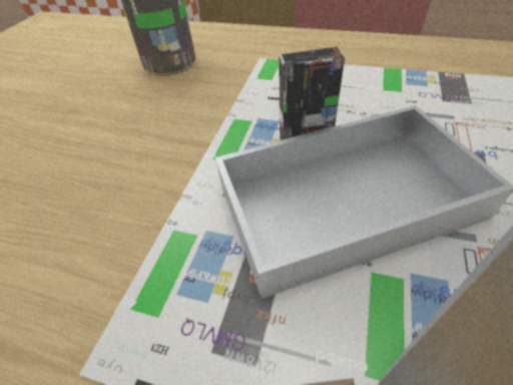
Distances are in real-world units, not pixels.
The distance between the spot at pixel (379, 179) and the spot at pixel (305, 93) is 97 mm.
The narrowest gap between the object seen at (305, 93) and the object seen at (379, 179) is 15 mm.
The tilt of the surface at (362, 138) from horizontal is 90°.
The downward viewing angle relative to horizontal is 48°.
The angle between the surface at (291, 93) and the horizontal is 90°.
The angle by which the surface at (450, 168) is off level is 89°.
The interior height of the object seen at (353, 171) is 30 mm.
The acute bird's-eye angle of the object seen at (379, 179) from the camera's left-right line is 18°.
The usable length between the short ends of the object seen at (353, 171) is 179 mm.
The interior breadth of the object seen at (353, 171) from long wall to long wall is 101 mm.
